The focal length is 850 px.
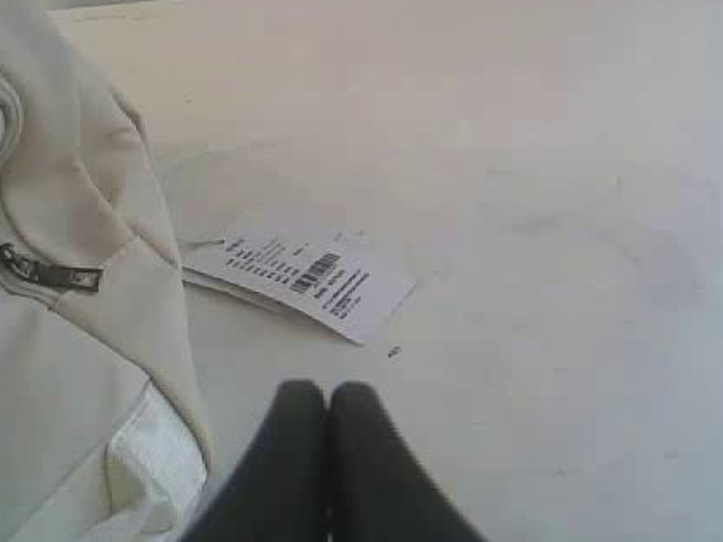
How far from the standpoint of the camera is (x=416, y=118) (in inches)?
20.19

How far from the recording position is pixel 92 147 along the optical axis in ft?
1.099

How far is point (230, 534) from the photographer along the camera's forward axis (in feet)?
0.263

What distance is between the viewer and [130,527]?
9.82 inches

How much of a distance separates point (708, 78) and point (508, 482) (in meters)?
0.326

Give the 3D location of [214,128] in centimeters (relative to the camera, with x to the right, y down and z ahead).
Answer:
(-9.1, -8.9, 52.1)

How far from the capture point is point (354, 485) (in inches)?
3.55

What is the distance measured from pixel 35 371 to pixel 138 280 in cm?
5.7

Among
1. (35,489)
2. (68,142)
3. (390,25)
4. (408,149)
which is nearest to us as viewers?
(35,489)

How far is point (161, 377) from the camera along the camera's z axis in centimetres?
28.9

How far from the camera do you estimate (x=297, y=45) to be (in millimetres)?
610

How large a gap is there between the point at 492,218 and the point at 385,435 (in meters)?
0.337

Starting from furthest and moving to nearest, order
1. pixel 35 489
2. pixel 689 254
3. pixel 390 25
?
pixel 390 25, pixel 689 254, pixel 35 489

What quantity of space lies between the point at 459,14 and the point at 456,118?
6.03 inches

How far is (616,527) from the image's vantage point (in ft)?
0.960

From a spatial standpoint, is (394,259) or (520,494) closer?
(520,494)

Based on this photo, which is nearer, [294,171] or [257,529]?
[257,529]

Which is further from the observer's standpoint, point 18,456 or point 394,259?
point 394,259

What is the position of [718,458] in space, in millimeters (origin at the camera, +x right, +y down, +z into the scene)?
(124, 65, 311)

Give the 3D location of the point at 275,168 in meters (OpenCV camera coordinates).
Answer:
(-0.049, -0.059, 0.480)

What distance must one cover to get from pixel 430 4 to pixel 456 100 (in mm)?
159

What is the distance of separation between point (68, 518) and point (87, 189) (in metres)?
0.133

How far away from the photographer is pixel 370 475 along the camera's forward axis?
0.091m
